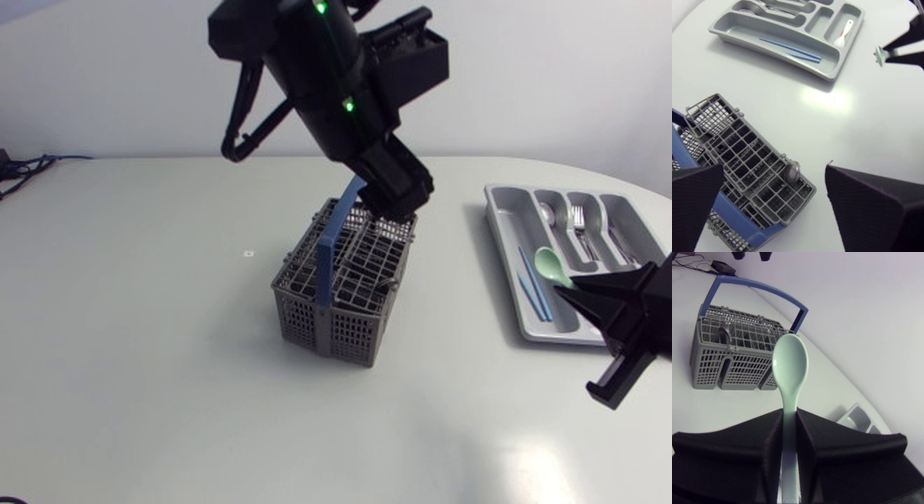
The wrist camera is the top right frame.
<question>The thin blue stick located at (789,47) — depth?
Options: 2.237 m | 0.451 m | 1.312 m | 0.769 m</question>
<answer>0.451 m</answer>
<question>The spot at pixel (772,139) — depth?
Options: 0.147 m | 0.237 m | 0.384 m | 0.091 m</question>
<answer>0.384 m</answer>
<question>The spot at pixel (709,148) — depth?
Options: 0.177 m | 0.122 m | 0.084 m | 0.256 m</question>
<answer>0.256 m</answer>
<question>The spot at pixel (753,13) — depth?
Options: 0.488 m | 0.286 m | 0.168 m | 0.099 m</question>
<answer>0.488 m</answer>
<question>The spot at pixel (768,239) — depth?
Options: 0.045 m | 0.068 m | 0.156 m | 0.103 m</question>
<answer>0.156 m</answer>
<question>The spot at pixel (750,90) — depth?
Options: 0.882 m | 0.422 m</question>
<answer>0.422 m</answer>
